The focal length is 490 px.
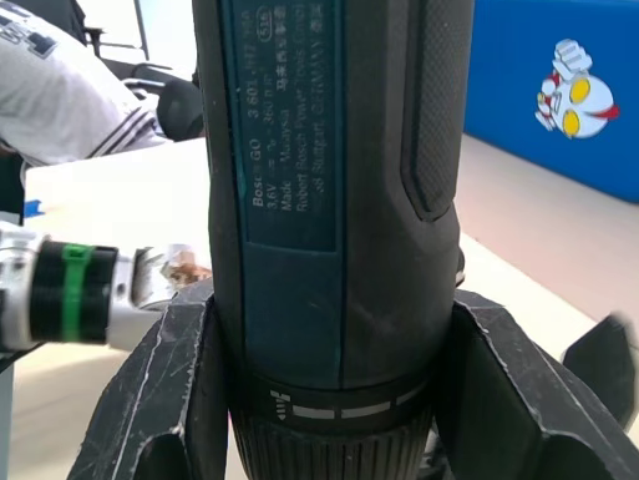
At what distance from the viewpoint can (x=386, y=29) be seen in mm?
55

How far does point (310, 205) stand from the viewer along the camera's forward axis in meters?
0.059

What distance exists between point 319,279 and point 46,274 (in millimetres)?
244

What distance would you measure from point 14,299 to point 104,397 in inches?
8.99

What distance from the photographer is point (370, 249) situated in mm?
61

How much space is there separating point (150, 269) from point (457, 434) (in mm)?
233

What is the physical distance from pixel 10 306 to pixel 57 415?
0.318ft

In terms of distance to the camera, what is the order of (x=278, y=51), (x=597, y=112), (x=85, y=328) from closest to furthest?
(x=278, y=51) < (x=85, y=328) < (x=597, y=112)

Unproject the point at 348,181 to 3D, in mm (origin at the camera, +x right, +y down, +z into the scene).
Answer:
(3, -7, 58)

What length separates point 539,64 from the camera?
0.578 meters

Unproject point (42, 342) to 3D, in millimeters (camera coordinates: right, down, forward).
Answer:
(-154, 57, 263)

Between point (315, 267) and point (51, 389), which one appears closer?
point (315, 267)

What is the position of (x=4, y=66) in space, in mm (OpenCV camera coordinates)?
(-780, -429, 1153)

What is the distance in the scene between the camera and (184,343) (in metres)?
0.066

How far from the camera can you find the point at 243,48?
57mm

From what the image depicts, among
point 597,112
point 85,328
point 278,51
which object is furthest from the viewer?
point 597,112

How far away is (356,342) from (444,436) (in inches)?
1.20

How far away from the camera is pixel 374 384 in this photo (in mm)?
70

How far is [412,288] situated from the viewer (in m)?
0.065

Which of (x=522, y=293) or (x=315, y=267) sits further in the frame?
(x=522, y=293)

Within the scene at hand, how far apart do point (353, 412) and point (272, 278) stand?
0.024 m

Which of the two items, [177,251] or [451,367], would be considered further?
[177,251]

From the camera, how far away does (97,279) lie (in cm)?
26.5
